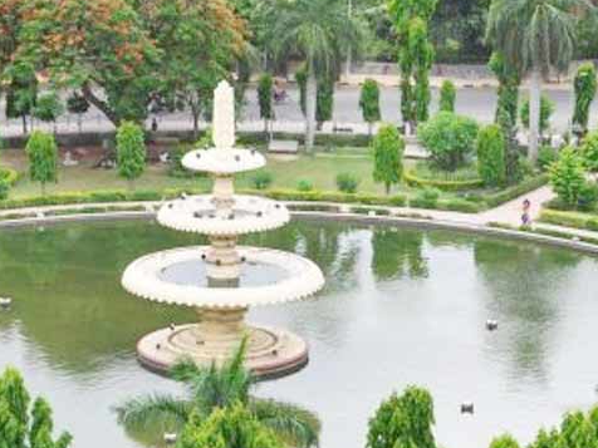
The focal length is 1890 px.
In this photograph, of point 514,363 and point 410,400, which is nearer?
point 410,400

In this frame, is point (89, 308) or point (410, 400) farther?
point (89, 308)

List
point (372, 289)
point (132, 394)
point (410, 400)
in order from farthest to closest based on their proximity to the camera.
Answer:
point (372, 289), point (132, 394), point (410, 400)

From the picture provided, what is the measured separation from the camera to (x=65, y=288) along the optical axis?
7382 cm

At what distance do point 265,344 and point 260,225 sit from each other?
13.9 feet

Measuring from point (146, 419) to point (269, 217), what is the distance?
18515 millimetres

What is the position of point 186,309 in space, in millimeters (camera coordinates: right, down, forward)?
(-4186, 3180, 70366)

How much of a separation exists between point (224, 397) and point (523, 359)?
19.7m

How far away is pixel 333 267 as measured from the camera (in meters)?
77.7

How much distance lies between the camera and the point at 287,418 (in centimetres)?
5017

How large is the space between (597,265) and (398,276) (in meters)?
8.62

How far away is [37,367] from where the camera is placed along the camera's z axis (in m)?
63.7

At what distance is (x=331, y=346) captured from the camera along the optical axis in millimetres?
66862

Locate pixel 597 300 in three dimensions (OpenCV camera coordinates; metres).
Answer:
(11.50, 2.96, 73.28)

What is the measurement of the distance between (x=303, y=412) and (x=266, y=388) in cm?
264

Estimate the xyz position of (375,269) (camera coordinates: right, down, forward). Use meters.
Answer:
(3.11, 1.85, 77.53)

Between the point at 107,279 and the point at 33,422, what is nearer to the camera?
the point at 33,422

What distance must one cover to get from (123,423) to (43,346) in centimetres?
1681

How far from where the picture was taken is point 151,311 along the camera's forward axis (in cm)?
7052

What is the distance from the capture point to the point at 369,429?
42523 millimetres

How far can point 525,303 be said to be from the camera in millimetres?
72595

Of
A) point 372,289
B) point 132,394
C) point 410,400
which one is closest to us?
point 410,400

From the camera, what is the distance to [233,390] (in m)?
48.2
